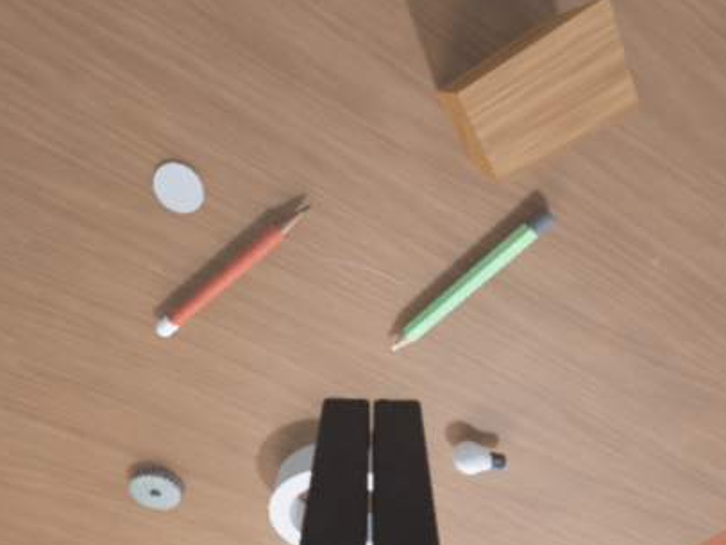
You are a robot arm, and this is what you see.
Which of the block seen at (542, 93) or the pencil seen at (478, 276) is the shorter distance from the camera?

block

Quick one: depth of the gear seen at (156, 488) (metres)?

0.300

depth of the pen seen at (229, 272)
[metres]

0.221

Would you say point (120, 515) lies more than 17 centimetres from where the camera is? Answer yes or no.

yes

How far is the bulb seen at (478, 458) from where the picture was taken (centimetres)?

26.2

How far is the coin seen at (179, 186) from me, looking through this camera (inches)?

8.3

